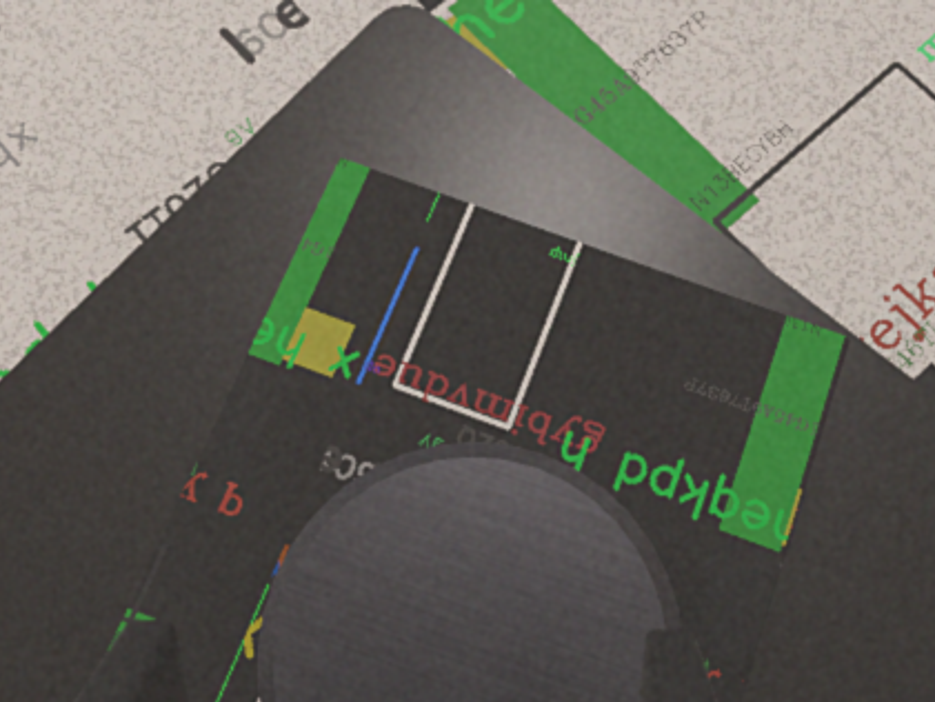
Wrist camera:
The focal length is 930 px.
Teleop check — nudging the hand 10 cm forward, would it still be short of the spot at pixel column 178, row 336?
Yes.

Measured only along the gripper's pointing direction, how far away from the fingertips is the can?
6.4 cm.

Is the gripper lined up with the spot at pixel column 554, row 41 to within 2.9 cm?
No.

